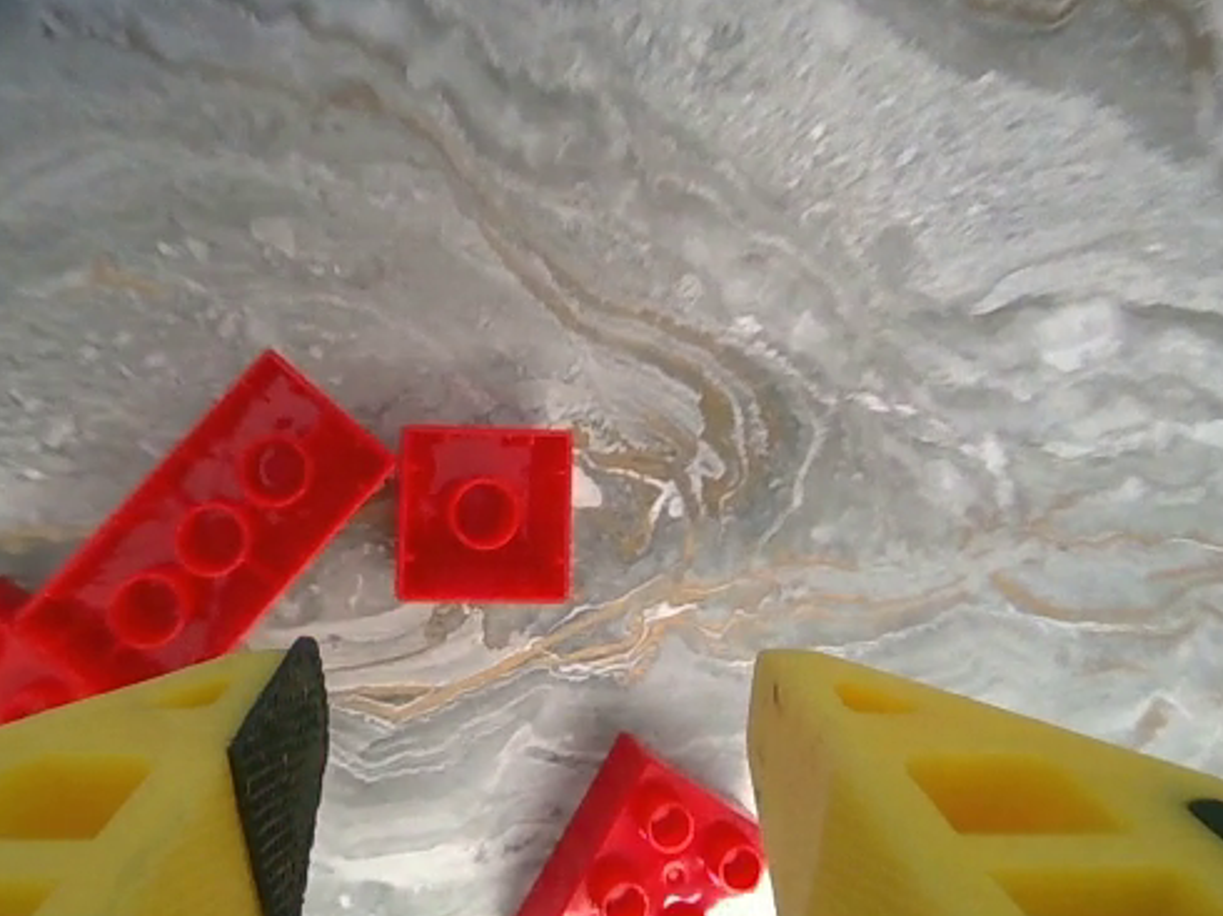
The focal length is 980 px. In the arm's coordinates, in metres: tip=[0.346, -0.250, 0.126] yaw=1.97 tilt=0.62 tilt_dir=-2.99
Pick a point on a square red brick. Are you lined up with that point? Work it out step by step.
Square red brick: pixel (485, 517)
Going straight down, the gripper lands at: (448, 604)
Offset right in the picture ≈ 0.008 m
Offset up in the picture ≈ 0.015 m
Picture right, in the arm's axes = (cos(yaw), sin(yaw)) = (cos(1.97), sin(1.97)) = (-0.389, 0.921)
Picture up, in the arm's axes = (-sin(yaw), cos(yaw)) = (-0.921, -0.389)
Move = offset right × picture right + offset up × picture up = 0.008 × (-0.389, 0.921) + 0.015 × (-0.921, -0.389) = (-0.017, 0.002) m
Goal = tip + move = (0.346, -0.250) + (-0.017, 0.002) = (0.329, -0.248) m
Distance to move = √((-0.017)² + 0.002²) = 0.017 m
Lined up (within 0.02 m)? 0.017 < 0.02, so yes
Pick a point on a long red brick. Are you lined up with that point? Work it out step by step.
Long red brick: pixel (208, 535)
Going straight down, the gripper lands at: (448, 604)
Offset right in the picture ≈ -0.042 m
Offset up in the picture ≈ 0.012 m
Picture right, in the arm's axes = (cos(yaw), sin(yaw)) = (cos(1.97), sin(1.97)) = (-0.389, 0.921)
Picture up, in the arm's axes = (-sin(yaw), cos(yaw)) = (-0.921, -0.389)
Move = offset right × picture right + offset up × picture up = -0.042 × (-0.389, 0.921) + 0.012 × (-0.921, -0.389) = (0.005, -0.043) m
Goal = tip + move = (0.346, -0.250) + (0.005, -0.043) = (0.351, -0.293) m
Distance to move = √(0.005² + (-0.043)²) = 0.043 m
Lined up (within 0.02 m)? 0.043 ≥ 0.02, so no
